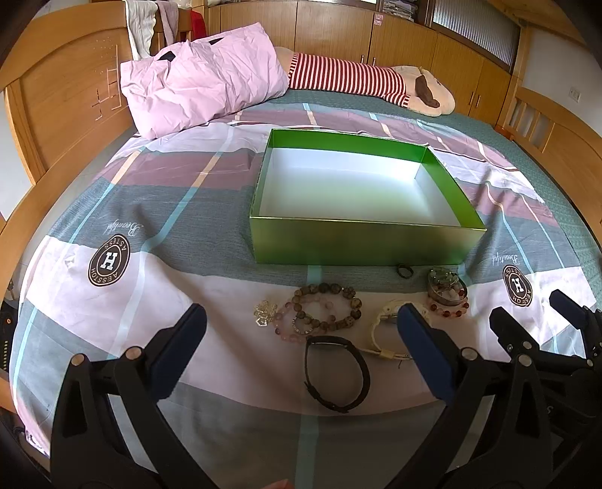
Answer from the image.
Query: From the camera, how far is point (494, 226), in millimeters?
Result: 322 mm
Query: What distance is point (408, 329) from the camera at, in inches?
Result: 3.7 in
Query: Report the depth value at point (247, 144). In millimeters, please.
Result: 442 mm
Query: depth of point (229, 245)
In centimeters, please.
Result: 27.0 cm
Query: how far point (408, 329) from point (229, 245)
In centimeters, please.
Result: 22.5 cm
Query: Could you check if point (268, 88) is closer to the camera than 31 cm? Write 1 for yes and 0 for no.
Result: 0
